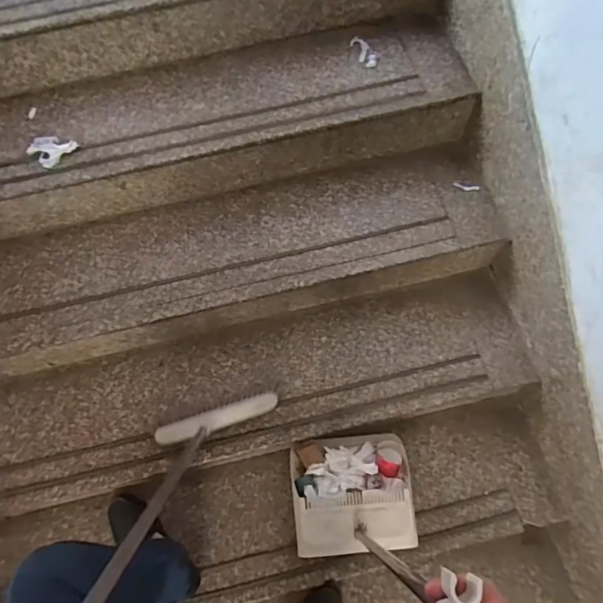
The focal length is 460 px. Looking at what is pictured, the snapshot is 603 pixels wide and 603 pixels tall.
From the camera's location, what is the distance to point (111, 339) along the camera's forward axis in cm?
110.9

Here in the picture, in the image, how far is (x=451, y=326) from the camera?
3.788 ft

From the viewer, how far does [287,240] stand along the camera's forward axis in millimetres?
1106

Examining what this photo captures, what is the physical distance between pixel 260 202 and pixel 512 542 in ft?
3.60

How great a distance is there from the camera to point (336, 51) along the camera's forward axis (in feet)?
3.81

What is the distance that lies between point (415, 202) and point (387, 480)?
67.4cm

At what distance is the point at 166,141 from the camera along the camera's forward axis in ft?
3.51

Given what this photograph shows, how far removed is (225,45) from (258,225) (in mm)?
470

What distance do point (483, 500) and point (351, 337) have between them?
1.685ft

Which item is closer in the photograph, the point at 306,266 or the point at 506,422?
the point at 306,266

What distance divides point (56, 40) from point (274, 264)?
71.7 centimetres

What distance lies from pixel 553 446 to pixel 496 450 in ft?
0.45

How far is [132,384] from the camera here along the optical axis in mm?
1146

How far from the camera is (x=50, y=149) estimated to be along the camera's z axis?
3.462ft

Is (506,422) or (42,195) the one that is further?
(506,422)

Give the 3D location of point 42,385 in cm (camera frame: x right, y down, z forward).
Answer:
(-65.0, 21.0, 115.9)

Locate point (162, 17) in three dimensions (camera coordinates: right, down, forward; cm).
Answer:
(-32.5, -66.4, 107.9)

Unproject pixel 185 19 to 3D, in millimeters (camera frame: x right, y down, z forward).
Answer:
(-274, -668, 1095)

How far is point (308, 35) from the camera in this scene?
119.4cm

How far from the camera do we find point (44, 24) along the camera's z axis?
1021mm

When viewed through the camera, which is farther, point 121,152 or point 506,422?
point 506,422
